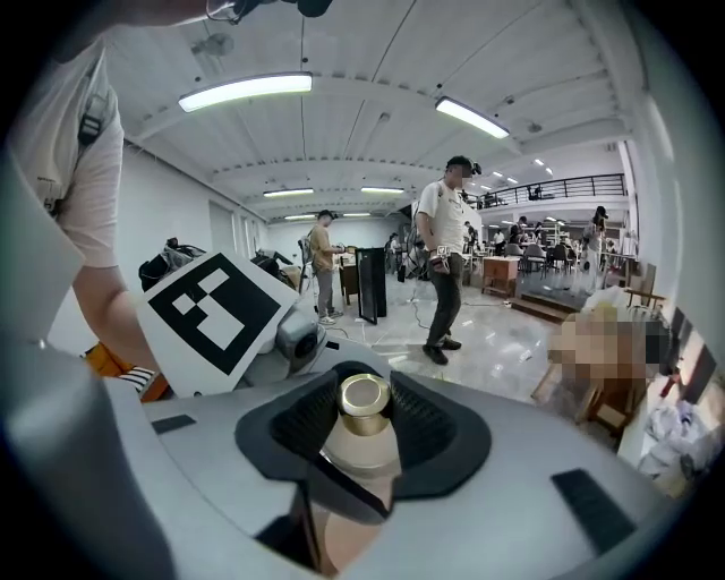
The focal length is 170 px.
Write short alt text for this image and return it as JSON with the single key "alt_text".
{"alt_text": "Fisheye view from a gripper holding a gold-topped item, with people in a bright workshop-like room"}

If you measured straight from point (265, 184) to the high ceiling at (374, 135) with a ruler, what would you get? (in m) Roughly is fine. Answer in JSON.
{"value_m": 2.9}

Compare the depth of point (425, 317) and point (265, 184); which is closer to the camera? Answer in JSON.
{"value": "point (425, 317)"}

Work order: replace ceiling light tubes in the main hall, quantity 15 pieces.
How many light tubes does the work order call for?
The work order calls for 15 pieces.

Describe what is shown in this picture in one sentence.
A wide fisheye view from a gripper shows its dark jaws around a gold-topped object, with several people standing in a large white room behind it.

How far from the camera would you say point (334, 316) is? (in m) Roughly is fine. Answer in JSON.
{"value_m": 2.8}

